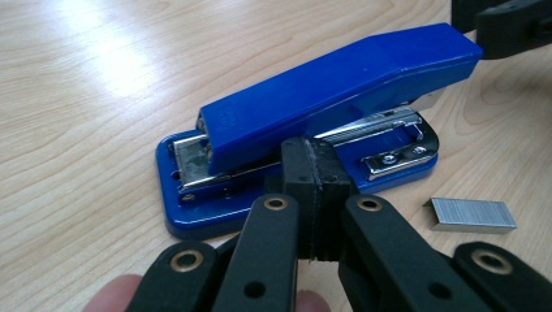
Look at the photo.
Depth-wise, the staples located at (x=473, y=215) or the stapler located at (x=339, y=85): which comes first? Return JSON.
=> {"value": "stapler"}
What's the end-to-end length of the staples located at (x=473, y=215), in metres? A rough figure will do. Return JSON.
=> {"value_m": 0.04}
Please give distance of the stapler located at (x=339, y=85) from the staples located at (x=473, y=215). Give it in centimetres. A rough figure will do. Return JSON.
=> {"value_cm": 9}
